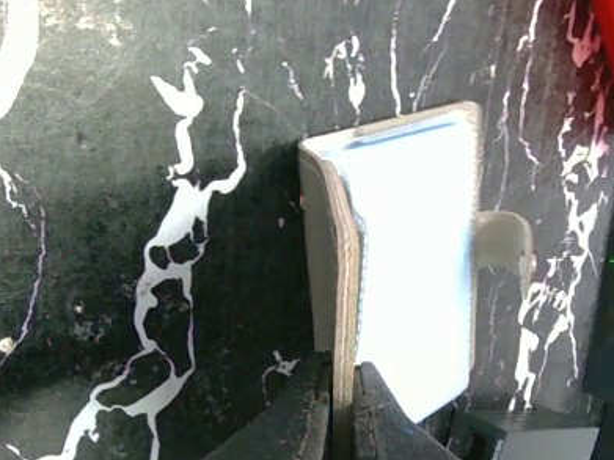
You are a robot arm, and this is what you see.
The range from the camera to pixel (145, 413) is 17 cm.
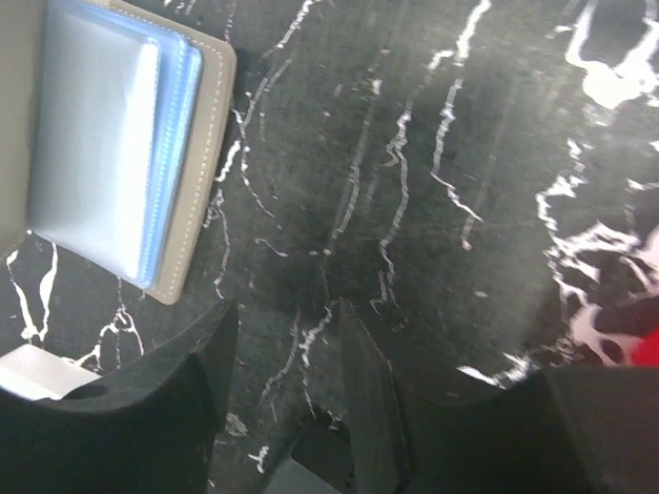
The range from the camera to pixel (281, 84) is 15 cm.
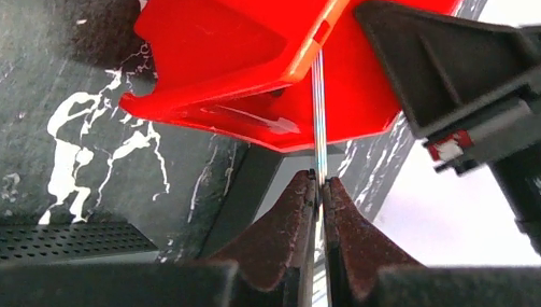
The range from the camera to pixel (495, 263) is 63 cm.
